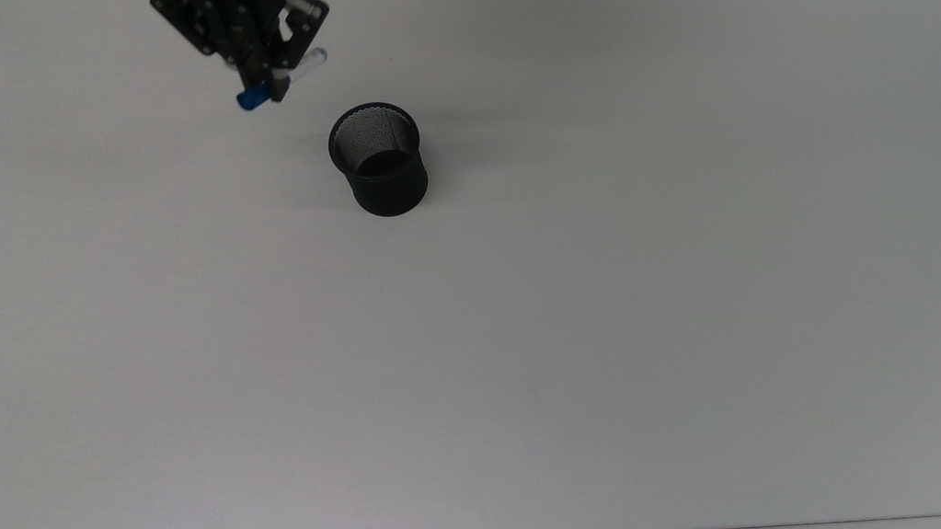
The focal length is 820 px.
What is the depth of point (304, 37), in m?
0.612
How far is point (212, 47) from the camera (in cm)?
64.1
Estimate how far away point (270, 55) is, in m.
0.636
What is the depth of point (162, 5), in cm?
61.5
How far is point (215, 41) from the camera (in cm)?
64.3
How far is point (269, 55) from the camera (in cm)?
63.6
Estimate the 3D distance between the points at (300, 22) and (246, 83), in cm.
10.0
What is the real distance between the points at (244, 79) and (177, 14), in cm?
7.0
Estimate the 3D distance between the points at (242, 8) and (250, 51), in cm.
7.6
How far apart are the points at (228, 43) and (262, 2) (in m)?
0.056
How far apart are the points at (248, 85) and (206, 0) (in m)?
0.092
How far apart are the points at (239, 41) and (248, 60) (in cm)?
1.6
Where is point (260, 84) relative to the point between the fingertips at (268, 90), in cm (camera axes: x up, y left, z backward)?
0.5, 0.6, 0.0
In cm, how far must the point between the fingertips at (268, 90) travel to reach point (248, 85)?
2.0
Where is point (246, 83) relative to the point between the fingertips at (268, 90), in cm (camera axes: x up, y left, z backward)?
0.4, 1.1, 1.8
